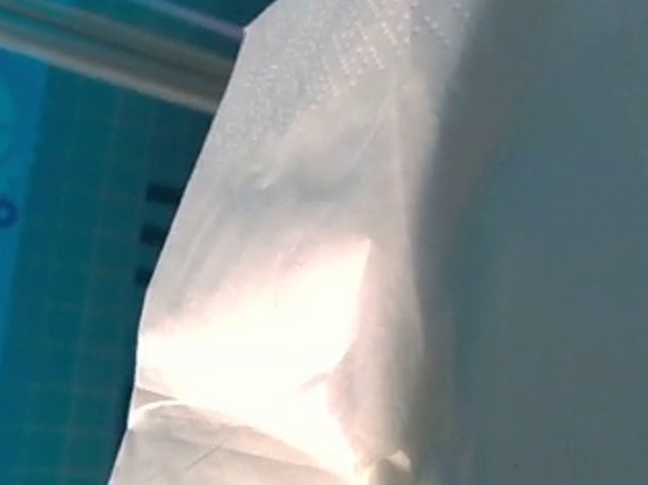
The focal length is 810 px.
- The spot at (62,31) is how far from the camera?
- 80.2 cm
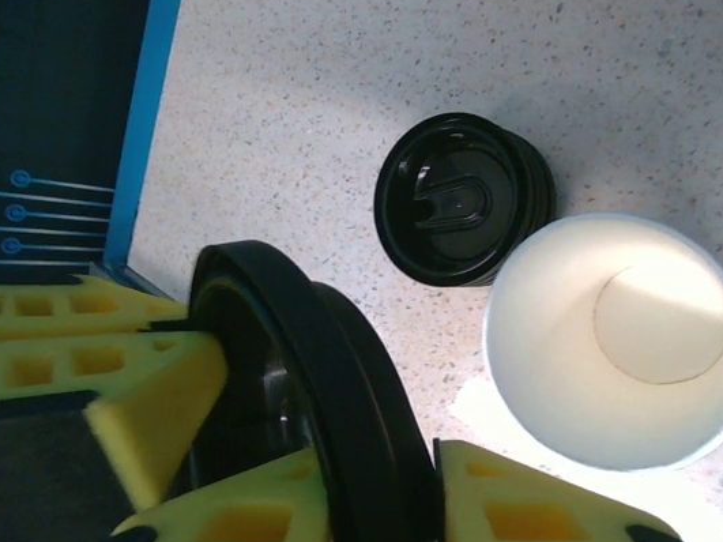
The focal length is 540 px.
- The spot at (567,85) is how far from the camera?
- 29.1 cm
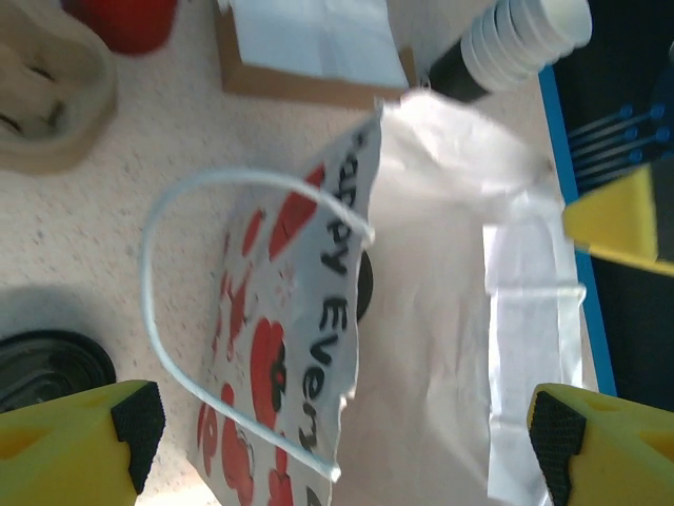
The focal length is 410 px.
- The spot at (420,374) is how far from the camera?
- 27.9 cm
